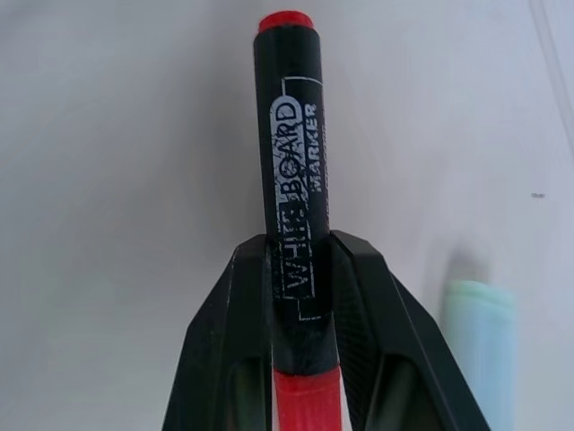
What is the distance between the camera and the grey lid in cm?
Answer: This photo doesn't show any grey lid.
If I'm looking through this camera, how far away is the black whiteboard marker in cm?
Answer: Depth: 8.5 centimetres.
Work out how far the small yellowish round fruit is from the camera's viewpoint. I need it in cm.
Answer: The camera can't see the small yellowish round fruit from here.
